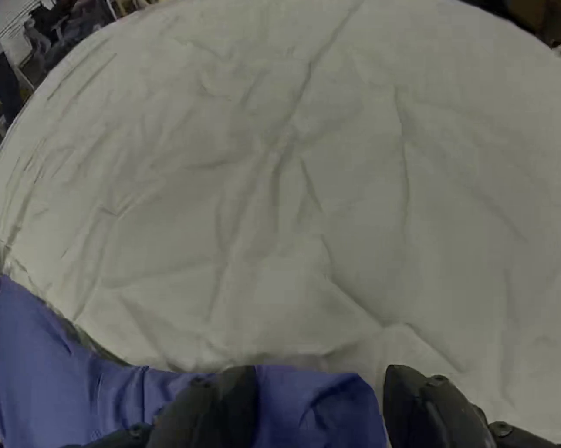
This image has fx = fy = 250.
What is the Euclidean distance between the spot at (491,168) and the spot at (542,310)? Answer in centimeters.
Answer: Around 9.8 cm.
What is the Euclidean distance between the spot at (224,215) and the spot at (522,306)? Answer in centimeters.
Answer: Around 17.5 cm.
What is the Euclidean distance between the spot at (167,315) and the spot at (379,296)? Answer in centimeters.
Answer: Around 10.8 cm.
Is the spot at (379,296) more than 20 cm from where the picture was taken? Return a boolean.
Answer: False
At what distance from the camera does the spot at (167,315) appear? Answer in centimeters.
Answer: Estimated at 11.7 cm.
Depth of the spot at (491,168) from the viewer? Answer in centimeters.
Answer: I'd say 11.9 cm.
